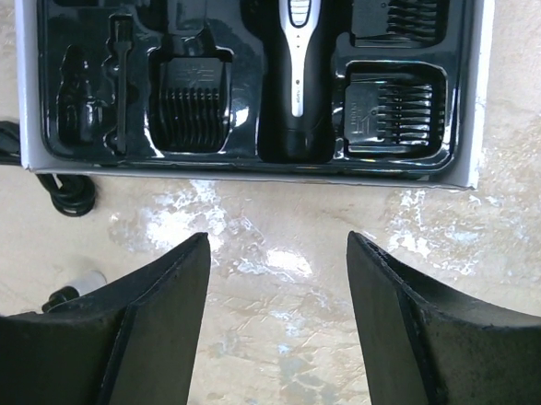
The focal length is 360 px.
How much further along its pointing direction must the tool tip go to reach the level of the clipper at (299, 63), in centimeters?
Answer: 11.5
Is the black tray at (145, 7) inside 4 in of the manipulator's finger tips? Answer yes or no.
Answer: no
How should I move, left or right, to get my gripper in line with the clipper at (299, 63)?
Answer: right
